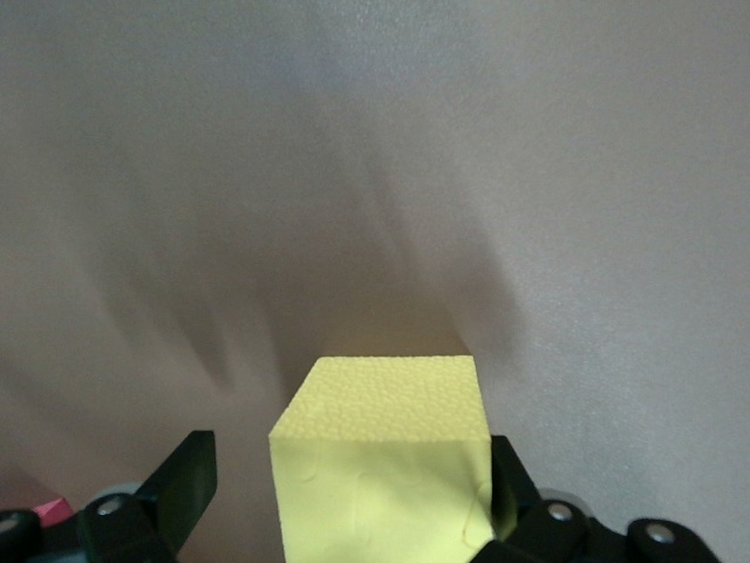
the yellow cube at column 381, row 456 observed depth ... 11.9cm
left or right the yellow cube at column 381, row 456 ... right
